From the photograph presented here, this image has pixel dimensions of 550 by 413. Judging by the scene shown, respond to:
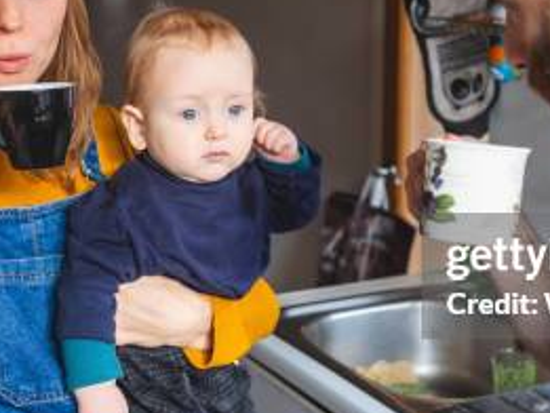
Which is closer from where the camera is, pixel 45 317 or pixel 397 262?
pixel 45 317

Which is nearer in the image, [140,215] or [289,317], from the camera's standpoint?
[140,215]

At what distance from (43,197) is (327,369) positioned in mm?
859

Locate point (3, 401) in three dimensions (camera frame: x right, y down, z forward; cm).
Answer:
(-29, 21, 113)

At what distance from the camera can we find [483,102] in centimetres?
208

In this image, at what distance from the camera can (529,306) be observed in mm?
1285

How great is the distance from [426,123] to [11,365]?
2.02 m

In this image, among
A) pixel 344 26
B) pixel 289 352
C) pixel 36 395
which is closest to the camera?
pixel 36 395

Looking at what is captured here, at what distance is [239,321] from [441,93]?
0.98 m

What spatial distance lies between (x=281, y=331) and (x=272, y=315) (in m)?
0.72

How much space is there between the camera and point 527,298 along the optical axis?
1.28 metres

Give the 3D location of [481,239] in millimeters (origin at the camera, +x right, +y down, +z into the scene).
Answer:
(245, 39, 1230)

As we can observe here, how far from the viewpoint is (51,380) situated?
1161 millimetres

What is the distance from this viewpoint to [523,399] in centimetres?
180

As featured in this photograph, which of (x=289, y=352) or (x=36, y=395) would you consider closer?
(x=36, y=395)

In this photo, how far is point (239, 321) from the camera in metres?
1.30

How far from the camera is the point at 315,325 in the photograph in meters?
2.14

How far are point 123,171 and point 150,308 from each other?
0.17m

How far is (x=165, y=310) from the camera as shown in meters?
1.25

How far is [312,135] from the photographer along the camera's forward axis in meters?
3.50

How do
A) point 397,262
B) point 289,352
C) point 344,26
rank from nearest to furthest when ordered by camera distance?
point 289,352 → point 397,262 → point 344,26

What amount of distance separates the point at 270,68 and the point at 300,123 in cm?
27

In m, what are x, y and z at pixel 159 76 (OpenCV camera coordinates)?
(-0.14, -0.15, 1.23)
